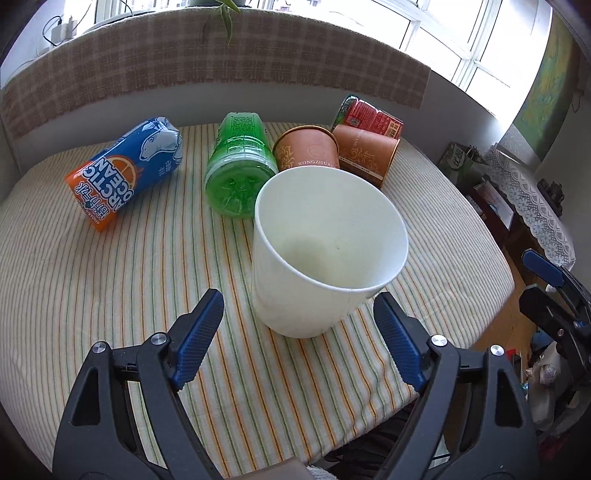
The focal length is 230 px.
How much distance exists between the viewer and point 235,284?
178mm

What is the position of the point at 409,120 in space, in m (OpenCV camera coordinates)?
(0.307, -0.311, 0.499)

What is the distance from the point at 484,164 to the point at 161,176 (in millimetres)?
1001

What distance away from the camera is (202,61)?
250 millimetres

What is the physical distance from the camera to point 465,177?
24.63 inches

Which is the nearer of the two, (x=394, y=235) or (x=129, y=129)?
(x=394, y=235)

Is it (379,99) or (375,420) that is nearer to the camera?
(375,420)

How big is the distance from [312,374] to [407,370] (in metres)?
0.099

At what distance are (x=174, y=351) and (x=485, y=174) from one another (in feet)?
3.523

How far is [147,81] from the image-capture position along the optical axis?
23.5cm

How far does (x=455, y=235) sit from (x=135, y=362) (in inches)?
15.57

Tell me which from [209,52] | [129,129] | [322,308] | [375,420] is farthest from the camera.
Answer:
[129,129]

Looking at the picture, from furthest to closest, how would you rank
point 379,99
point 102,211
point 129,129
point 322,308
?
1. point 379,99
2. point 129,129
3. point 102,211
4. point 322,308

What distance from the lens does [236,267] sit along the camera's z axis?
188 mm

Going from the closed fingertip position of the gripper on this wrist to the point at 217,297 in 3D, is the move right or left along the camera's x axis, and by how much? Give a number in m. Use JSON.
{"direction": "left", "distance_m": 0.038}

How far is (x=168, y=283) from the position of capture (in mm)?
163

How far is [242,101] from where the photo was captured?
33.8 centimetres

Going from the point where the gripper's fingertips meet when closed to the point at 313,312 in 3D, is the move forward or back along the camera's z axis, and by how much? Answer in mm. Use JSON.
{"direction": "back", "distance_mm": 22}

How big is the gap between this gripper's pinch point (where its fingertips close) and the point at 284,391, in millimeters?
75

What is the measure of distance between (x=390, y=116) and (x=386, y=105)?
200 mm

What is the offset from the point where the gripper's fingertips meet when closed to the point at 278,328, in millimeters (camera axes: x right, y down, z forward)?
(-12, 29, 19)

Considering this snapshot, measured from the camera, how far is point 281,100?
36.2 centimetres

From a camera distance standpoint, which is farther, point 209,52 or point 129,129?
point 129,129

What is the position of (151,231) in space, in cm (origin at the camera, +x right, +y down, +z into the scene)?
(-13.8, -0.5, 18.6)

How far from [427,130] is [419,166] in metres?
0.268

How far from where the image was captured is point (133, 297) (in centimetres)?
14.6

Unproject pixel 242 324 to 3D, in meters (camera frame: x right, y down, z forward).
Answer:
(-0.040, 0.066, 0.160)
